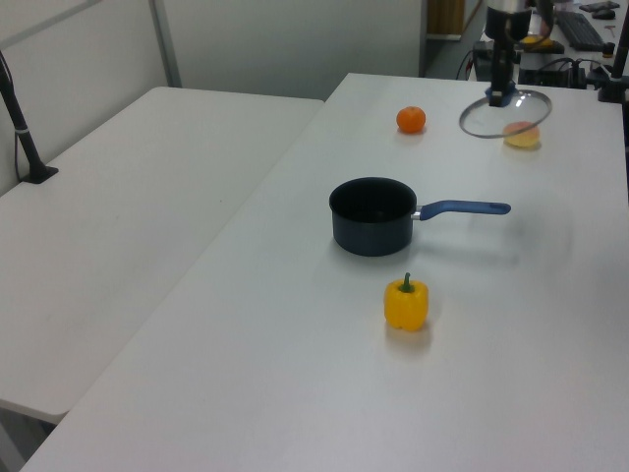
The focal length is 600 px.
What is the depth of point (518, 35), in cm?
102.5
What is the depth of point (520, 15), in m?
1.006
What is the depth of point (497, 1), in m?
0.991
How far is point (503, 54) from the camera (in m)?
1.040
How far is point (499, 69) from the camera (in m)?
1.035
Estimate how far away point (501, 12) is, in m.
1.027
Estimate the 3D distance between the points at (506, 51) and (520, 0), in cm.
9.0
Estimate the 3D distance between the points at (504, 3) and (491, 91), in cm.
16.4
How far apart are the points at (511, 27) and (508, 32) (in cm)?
1.1
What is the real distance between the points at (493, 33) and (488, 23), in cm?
2.1
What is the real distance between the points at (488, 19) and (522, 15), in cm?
5.5
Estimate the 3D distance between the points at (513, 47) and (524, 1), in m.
0.111
